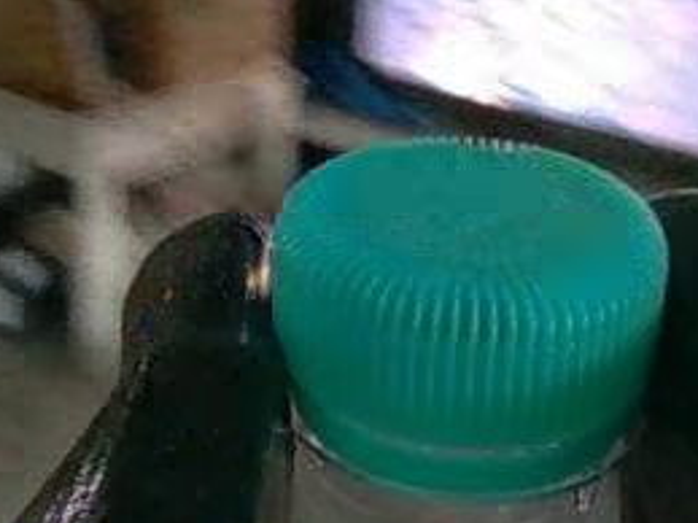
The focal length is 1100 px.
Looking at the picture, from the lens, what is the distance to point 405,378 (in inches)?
2.88

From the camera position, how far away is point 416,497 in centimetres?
7.8

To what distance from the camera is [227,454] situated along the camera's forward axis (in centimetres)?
6.7

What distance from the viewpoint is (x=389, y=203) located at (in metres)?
0.08

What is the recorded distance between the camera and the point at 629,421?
0.256ft

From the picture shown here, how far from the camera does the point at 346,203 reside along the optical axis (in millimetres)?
84

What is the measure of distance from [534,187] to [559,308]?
0.051 ft

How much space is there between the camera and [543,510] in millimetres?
83

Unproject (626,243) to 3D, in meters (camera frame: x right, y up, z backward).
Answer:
(0.020, 0.001, -0.078)

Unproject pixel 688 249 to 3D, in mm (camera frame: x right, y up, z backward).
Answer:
(26, 1, -83)

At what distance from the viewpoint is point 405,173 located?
8.7 centimetres

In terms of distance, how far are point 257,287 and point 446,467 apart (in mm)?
20

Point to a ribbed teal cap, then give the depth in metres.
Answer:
[472, 303], 0.072 metres
